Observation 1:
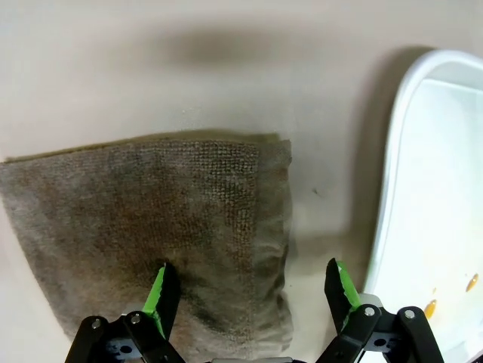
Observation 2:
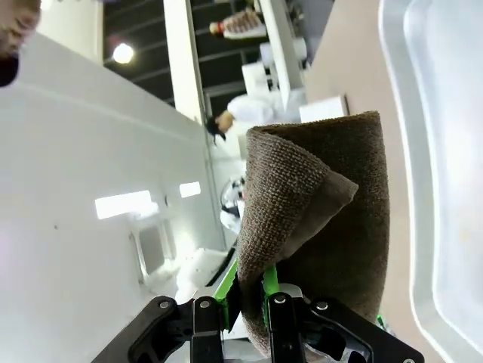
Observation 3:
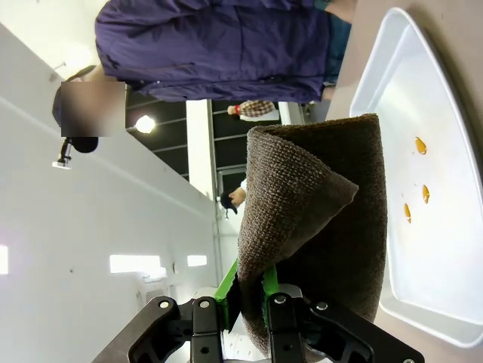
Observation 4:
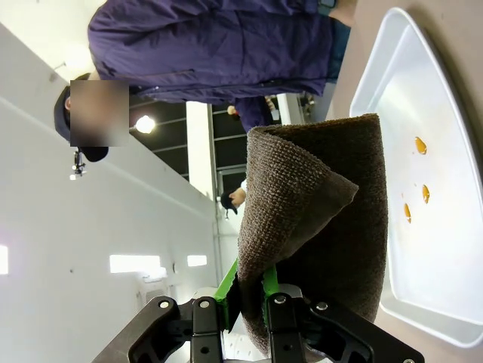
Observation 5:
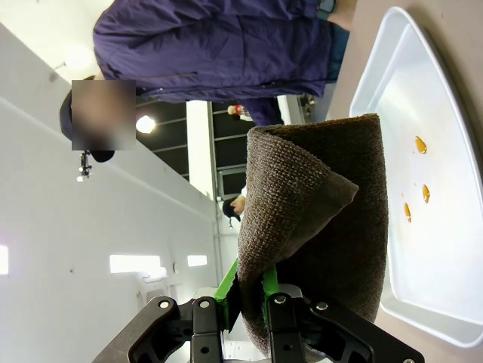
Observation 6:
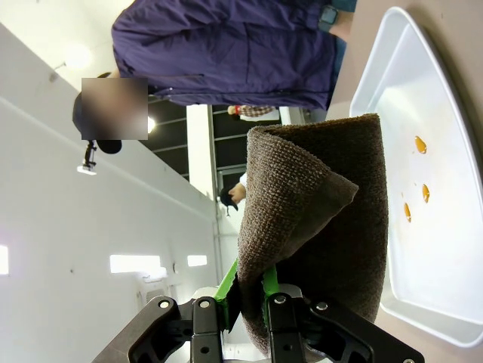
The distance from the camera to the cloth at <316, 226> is 11.3 centimetres.
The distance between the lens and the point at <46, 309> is 144.3 centimetres.
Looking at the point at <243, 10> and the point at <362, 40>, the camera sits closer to the point at <362, 40>.
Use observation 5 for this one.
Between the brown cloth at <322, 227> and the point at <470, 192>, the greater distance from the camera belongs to the point at <470, 192>.
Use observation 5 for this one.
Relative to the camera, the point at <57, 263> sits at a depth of 168.2 centimetres.
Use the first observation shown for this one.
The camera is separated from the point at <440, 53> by 9.9 centimetres.
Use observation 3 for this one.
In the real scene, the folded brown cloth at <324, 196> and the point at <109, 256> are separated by 267.6 centimetres, point to point.
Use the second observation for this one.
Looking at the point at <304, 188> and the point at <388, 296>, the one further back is the point at <388, 296>.
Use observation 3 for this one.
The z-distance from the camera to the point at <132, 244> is 282.1 centimetres.
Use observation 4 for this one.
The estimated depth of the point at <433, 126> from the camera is 24.1 centimetres.
